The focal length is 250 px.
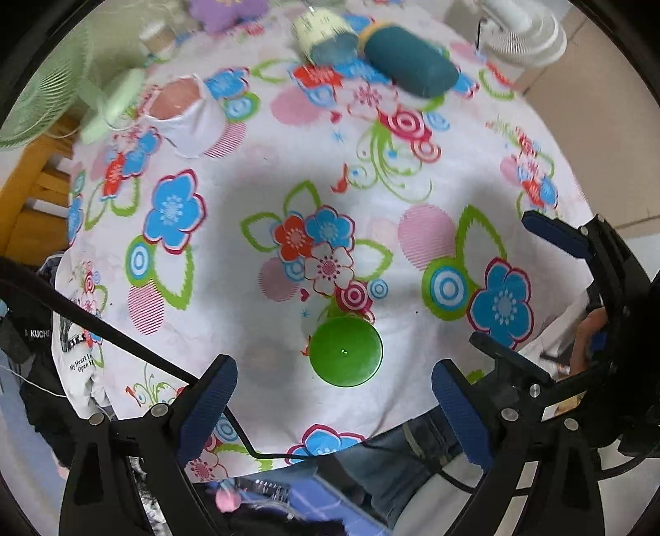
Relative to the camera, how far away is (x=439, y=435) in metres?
0.316

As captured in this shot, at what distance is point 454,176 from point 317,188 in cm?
13.3

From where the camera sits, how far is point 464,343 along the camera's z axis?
0.205 metres

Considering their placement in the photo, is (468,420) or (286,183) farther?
(286,183)

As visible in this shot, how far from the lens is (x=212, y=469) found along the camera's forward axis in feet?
0.680

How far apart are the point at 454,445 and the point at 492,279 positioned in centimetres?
27.0

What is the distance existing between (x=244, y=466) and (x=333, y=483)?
0.488 metres

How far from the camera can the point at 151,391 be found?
213mm

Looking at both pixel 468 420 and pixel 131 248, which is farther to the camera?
pixel 131 248

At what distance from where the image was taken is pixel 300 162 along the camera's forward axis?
8.43 inches

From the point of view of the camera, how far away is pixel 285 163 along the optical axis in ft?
0.704

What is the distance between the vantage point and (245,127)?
0.217 meters

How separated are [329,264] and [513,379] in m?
0.161

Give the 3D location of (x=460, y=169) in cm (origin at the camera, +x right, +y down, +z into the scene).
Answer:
(12.7, -11.8, 20.9)

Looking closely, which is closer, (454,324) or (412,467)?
(454,324)

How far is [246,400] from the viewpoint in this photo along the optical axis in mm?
210

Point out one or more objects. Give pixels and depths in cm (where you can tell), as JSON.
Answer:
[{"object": "flowered tablecloth", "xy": [256, 173], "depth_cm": 21.5}, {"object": "white garment", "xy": [78, 359]}]

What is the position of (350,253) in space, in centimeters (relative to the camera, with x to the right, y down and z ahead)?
(1.5, -2.9, 21.1)
